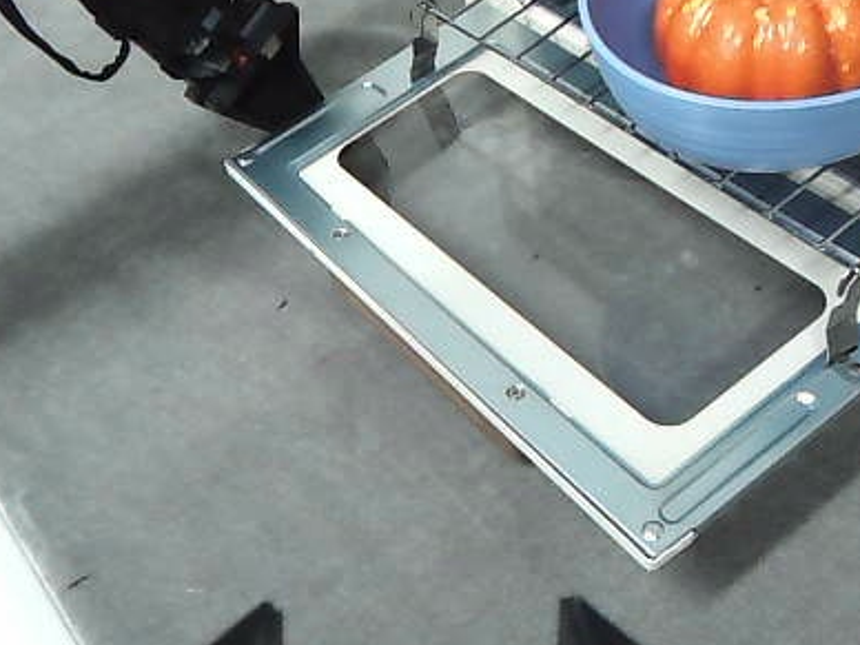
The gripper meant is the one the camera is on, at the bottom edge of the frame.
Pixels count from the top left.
| tool tip to the small glossy orange ribbed pumpkin seen at (785, 3) along axis | 24.0cm |
